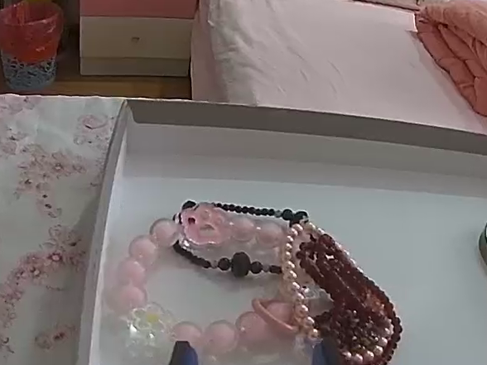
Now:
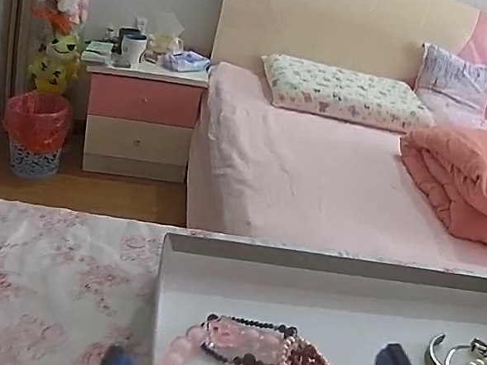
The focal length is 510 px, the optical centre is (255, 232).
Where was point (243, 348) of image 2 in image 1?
[232, 246]
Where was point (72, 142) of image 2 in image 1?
[68, 48]
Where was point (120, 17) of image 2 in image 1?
out of view
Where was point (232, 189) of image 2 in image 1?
[236, 74]
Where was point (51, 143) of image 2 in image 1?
[45, 51]
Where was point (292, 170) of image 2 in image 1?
[301, 51]
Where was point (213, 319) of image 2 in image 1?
[189, 207]
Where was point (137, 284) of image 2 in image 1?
[92, 172]
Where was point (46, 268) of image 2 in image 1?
out of view
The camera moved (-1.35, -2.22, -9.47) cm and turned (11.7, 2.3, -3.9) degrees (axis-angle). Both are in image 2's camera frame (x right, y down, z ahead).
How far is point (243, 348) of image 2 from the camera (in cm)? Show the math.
In image 1: (232, 246)
Lens distortion: small
Without the rotation = (232, 246) rotated by (-11.7, -2.3, 3.9) degrees = (206, 350)
Shift in x = 206 - 243 = -37 px
Pixels from centre = 206 - 255 = -49 px
Depth = (focal length * move right - pixels from centre * move ahead) / shift = (510 * (-1.35) - (-49) * (-9.47)) / (-37) = (-688.5 - 464.03) / (-37) = -1152.53 / (-37) = 31.1 cm
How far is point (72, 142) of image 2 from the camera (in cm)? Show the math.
In image 1: (68, 48)
Lens distortion: too large to triangulate
Depth by eye ~ 200.7 cm
